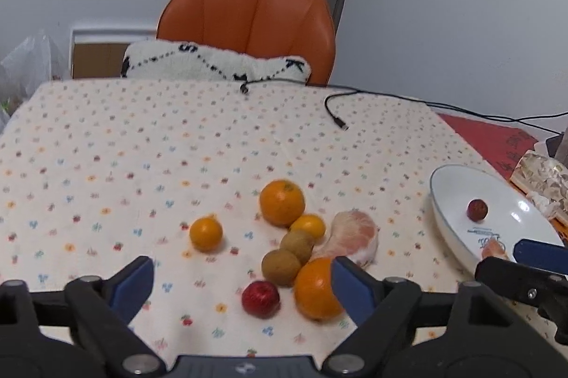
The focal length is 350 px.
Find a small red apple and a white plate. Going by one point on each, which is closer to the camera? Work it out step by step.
Small red apple: at (261, 294), depth ≈ 21.5 cm
White plate: at (512, 218), depth ≈ 34.5 cm
Compare the depths: 21.5 < 34.5
Closer: small red apple
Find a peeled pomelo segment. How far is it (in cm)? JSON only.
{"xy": [353, 233], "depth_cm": 27.7}
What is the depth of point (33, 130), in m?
0.348
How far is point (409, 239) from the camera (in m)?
0.309
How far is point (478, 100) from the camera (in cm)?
97.0
